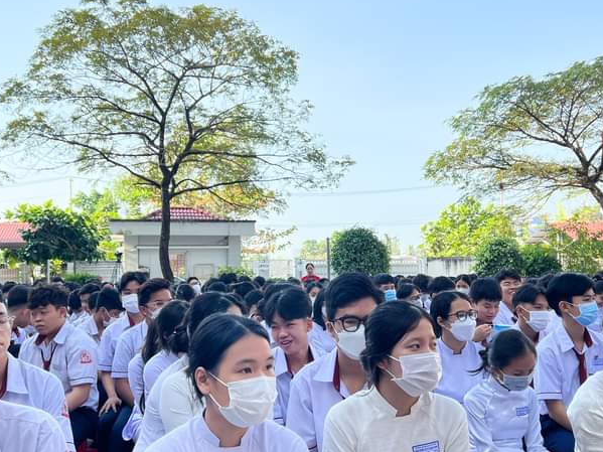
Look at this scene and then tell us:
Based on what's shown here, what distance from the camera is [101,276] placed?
22.2 metres

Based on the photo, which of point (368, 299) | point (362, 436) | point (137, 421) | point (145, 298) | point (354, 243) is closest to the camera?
point (362, 436)

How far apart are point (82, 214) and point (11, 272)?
2865 mm

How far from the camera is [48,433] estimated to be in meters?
2.23

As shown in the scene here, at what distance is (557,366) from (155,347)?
248 cm

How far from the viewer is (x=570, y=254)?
19.1m

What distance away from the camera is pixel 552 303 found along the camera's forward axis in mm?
4887

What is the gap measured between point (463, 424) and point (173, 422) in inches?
50.3

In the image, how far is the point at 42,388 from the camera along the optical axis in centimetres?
344

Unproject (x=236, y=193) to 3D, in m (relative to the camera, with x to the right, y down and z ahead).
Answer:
(-1.95, -0.95, 21.08)

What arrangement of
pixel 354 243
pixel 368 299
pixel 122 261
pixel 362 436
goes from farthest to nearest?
pixel 122 261
pixel 354 243
pixel 368 299
pixel 362 436

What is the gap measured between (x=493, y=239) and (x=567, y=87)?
16.4ft

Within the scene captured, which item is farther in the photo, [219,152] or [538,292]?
[219,152]

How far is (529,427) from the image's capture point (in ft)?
11.6

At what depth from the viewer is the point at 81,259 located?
2209 cm

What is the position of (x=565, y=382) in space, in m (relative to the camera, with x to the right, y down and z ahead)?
(1.63, 0.97, 4.32)

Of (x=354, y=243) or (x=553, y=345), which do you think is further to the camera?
(x=354, y=243)

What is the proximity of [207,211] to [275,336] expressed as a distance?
72.8ft

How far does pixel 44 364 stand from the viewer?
4.82 meters

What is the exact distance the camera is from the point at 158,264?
78.5ft

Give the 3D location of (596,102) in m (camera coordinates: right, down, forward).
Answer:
(8.48, -3.55, 20.37)

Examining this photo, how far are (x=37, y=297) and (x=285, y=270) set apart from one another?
20.5 m
